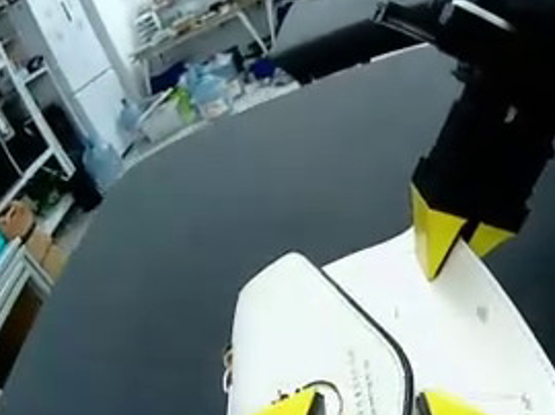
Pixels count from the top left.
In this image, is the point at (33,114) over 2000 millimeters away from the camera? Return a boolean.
true
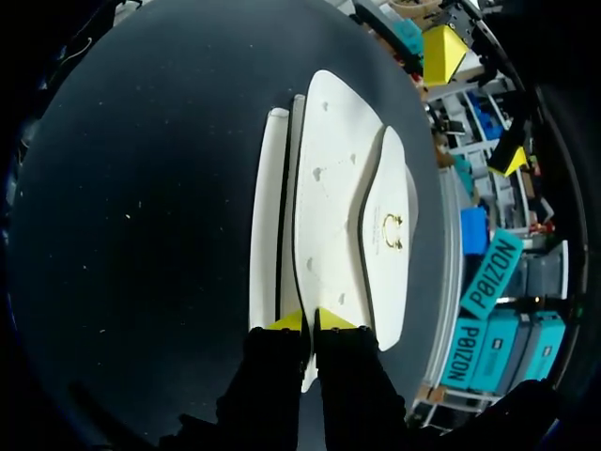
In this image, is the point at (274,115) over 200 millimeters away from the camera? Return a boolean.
false
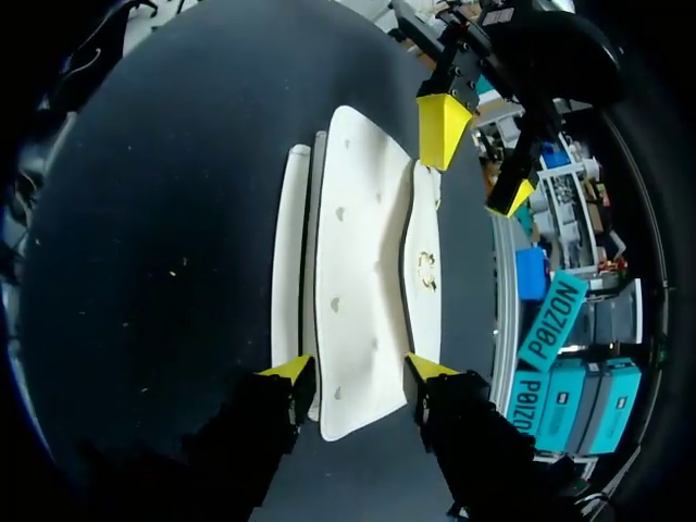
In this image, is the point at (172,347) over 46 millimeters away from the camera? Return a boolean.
true
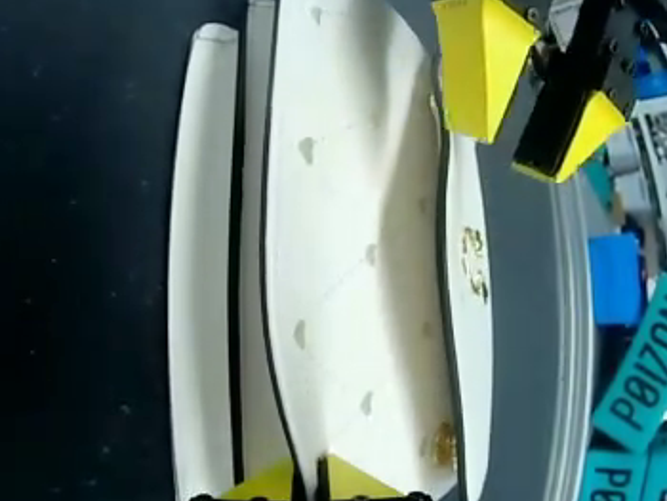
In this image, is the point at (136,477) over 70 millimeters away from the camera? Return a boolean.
true
